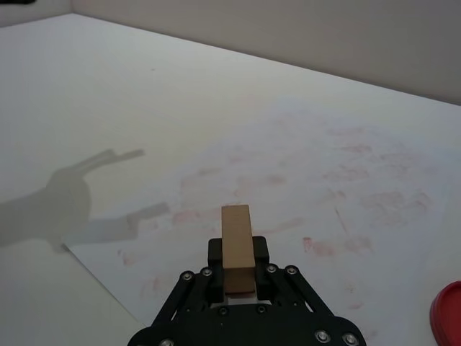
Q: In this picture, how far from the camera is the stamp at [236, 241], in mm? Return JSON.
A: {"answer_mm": 167}
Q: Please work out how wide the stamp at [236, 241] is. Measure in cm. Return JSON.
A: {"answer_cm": 1.8}
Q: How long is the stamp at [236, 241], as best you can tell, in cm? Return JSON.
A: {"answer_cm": 5.5}
